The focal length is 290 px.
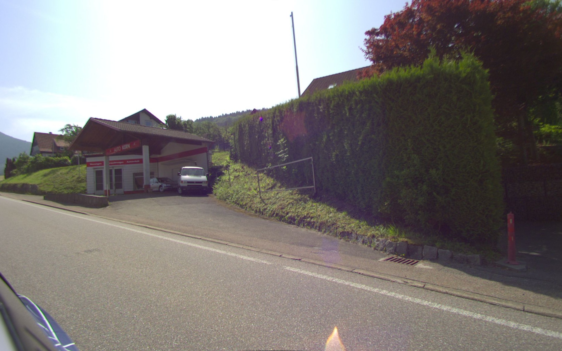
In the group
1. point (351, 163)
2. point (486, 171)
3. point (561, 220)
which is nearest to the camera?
point (486, 171)

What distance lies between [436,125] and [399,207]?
1740 mm

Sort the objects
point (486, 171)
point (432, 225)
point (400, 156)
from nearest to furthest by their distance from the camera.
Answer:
point (486, 171) → point (432, 225) → point (400, 156)

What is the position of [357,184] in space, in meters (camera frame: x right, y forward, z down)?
(2.01, 7.25, 0.25)

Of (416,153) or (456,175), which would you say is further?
(416,153)

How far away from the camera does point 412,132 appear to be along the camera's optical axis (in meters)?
5.91

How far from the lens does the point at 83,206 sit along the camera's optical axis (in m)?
16.4

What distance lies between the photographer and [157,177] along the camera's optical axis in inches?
1194

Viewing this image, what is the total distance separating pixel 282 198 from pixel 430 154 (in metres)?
6.18

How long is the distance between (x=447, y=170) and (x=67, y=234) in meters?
9.71

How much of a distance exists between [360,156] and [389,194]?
118 cm

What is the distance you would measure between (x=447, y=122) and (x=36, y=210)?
1984 centimetres

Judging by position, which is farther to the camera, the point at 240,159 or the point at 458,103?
the point at 240,159

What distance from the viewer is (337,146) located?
807 cm

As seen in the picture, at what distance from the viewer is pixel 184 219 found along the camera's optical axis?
10.6 m

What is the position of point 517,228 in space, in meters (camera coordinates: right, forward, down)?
(3.72, 4.50, 0.80)

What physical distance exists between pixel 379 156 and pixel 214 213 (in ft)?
25.8

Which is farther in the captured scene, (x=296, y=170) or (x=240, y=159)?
(x=240, y=159)

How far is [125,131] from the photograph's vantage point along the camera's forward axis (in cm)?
1990

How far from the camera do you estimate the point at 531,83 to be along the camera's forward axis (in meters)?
7.48

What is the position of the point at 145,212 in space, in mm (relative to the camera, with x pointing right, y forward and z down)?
(-5581, 12418, 1586)

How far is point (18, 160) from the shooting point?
55.3m

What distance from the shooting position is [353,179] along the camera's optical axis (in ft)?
24.4
